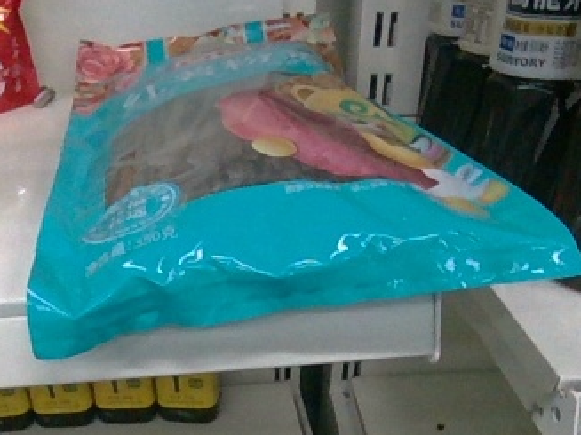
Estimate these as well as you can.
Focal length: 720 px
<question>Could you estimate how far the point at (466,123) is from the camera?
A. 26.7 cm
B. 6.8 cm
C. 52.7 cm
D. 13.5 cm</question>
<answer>C. 52.7 cm</answer>
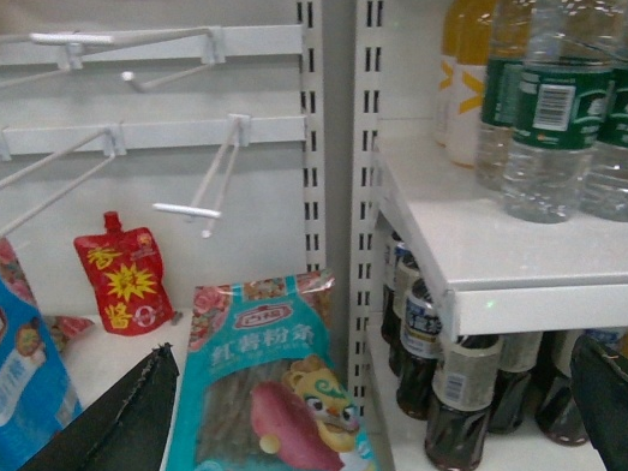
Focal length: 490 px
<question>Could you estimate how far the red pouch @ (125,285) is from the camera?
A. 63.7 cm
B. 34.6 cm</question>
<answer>A. 63.7 cm</answer>
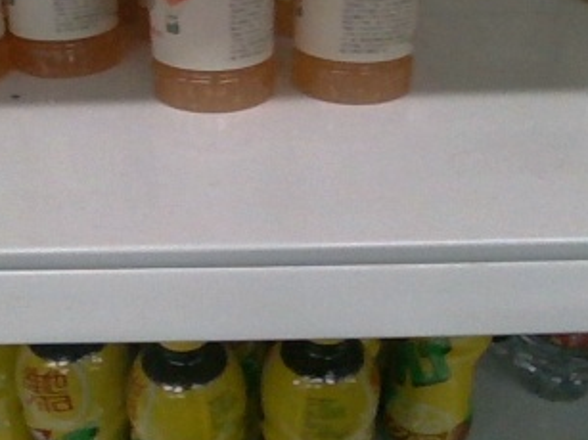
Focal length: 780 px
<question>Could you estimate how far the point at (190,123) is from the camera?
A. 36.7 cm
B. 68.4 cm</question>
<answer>A. 36.7 cm</answer>
